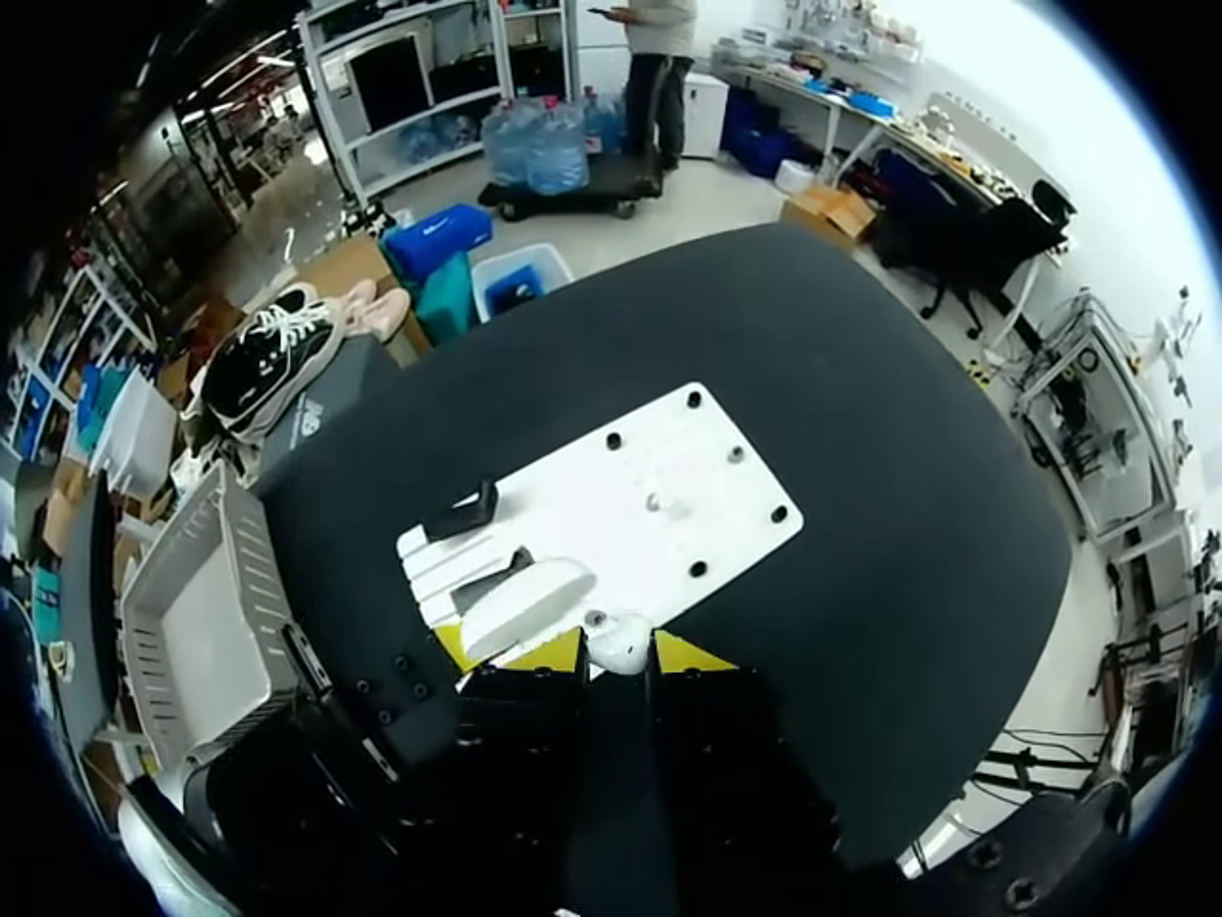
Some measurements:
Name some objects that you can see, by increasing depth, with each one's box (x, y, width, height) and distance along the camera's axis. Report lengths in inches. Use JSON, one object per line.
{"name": "white mounting plate", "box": [397, 384, 407, 279], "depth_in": 12.1}
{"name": "gray shoe box", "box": [260, 334, 139, 140], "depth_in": 21.4}
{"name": "pink shoe", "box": [348, 288, 63, 56], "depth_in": 26.6}
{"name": "pink shoe", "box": [342, 279, 34, 32], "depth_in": 28.1}
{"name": "cardboard box", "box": [298, 233, 134, 122], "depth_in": 32.4}
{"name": "large water bottle", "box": [527, 99, 61, 98], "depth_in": 53.3}
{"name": "cardboard box", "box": [779, 185, 97, 65], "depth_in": 56.4}

